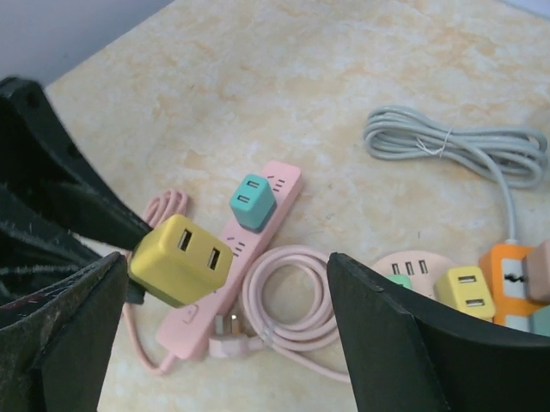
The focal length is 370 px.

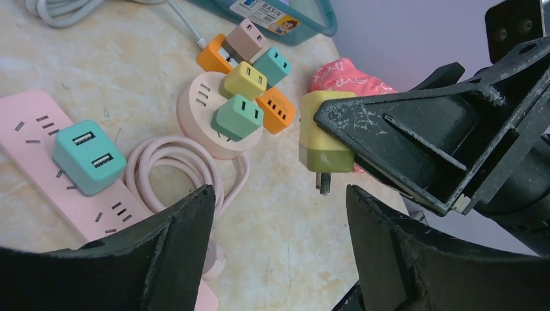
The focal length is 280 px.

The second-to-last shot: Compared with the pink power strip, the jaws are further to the right in the image.
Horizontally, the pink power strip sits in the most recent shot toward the left.
